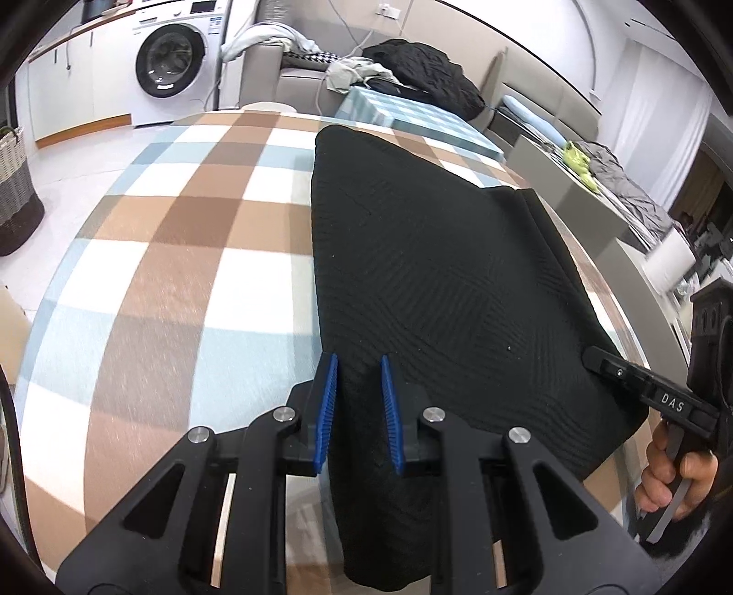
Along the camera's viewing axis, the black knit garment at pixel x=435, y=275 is 19.1 centimetres out.
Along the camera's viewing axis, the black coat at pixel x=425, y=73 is 143.1 centimetres out.
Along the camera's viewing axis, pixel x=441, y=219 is 23.8 centimetres out.
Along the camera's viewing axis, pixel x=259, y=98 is 135.5 centimetres out.
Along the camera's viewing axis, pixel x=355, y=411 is 11.6 centimetres out.
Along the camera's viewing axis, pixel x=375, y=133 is 48.4 centimetres out.
